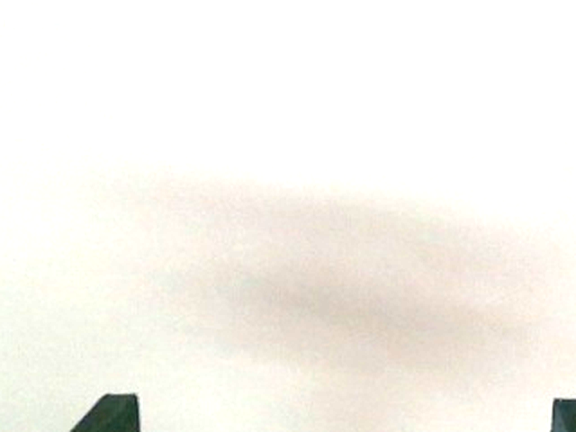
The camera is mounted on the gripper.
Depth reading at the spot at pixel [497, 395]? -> I'd say 63.2 cm.
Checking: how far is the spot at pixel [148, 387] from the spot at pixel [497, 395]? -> It comes to 32.1 cm.
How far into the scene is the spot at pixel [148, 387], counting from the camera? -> Roughly 68.5 cm.
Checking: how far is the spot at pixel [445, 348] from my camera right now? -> I'd say 62.8 cm.
